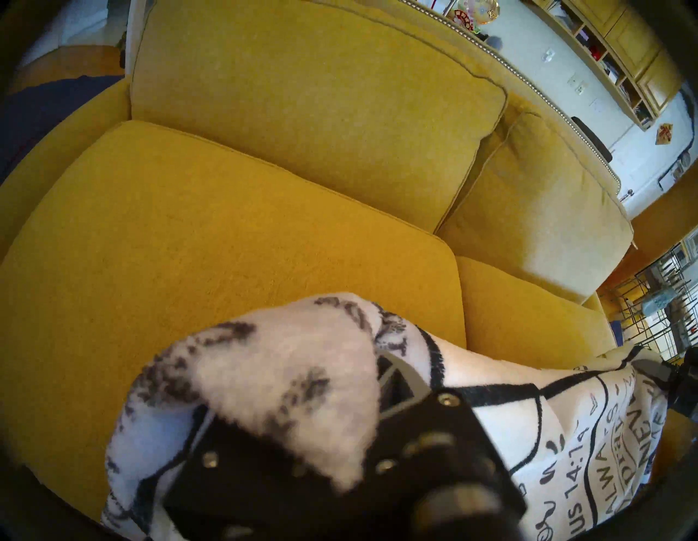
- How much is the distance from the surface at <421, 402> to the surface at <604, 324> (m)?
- approx. 0.870 m
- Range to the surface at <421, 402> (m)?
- approx. 0.077 m
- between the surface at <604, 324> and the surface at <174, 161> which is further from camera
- the surface at <604, 324>
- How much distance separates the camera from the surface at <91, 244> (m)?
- approx. 0.208 m
